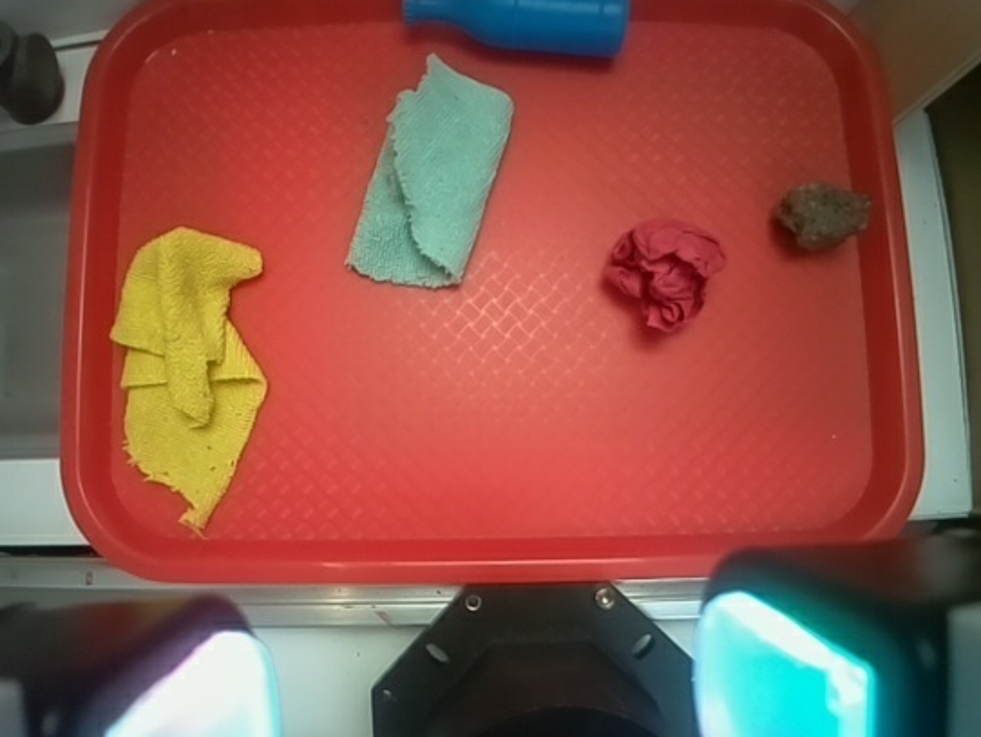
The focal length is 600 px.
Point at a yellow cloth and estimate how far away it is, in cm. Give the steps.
Position in the image: (189, 368)
Endpoints: (183, 227), (196, 531)
Size in the image = √((196 − 183)² + (531 − 227)²) = 304 px
Real size ≈ 14.1 cm
Distance = focal length × real size / size in the image = 600 × 14.1 / 304 = 27.8 cm
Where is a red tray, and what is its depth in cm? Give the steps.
Position in the image: (518, 509)
Endpoints: (69, 284), (907, 284)
Size in the image = 907 − 69 = 838 px
Real size ≈ 41.0 cm
Distance = focal length × real size / size in the image = 600 × 41.0 / 838 = 29.4 cm
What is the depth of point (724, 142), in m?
0.300
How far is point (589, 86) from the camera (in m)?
0.300
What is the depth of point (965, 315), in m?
0.297
